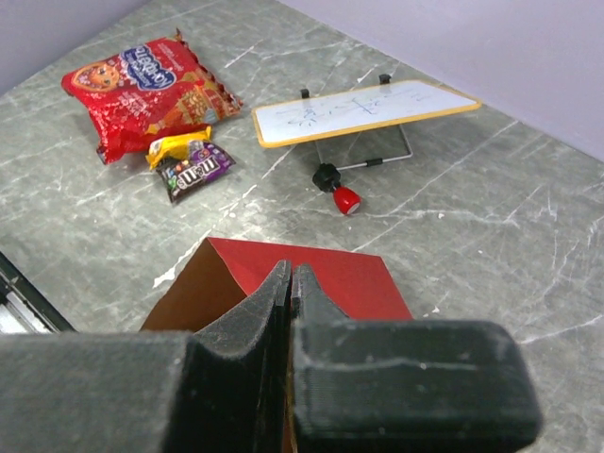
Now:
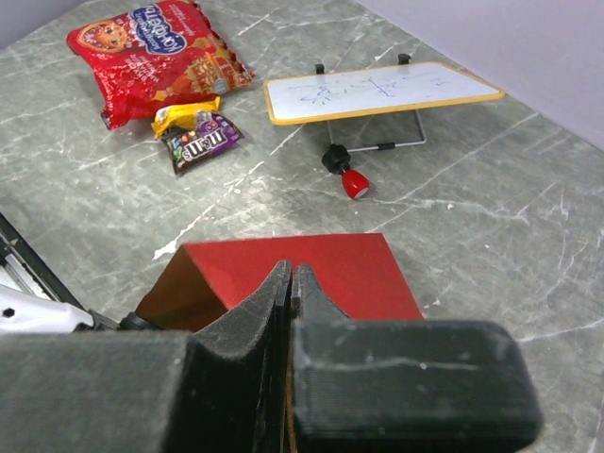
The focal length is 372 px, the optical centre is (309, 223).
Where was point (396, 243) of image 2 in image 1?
[391, 254]
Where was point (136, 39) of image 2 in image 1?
[127, 77]
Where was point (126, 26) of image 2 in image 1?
[118, 67]
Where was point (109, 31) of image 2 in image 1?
[102, 72]
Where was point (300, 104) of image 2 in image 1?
[288, 127]
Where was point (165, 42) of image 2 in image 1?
[156, 79]
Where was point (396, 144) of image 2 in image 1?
[384, 160]
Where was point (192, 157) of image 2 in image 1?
[186, 184]
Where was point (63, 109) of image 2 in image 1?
[60, 148]
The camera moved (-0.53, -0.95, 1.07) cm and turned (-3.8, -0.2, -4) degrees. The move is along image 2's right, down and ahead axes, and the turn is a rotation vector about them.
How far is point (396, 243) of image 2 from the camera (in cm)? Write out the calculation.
Match in image 1: (391, 254)
Lens distortion: small
With the camera's turn undone = (391, 254) rotated by (3.8, 0.2, 4) degrees = (391, 235)
Disparity in y = 235 − 243 = -8 px, too small to triangulate
Depth by eye ≈ 52.4 cm
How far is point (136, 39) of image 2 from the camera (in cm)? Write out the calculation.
Match in image 1: (127, 77)
Lens distortion: small
With the camera's turn undone = (127, 77) rotated by (3.8, 0.2, 4) degrees = (135, 35)
Disparity in y = 35 − 39 = -4 px, too small to triangulate
Depth by eye ≈ 57.0 cm
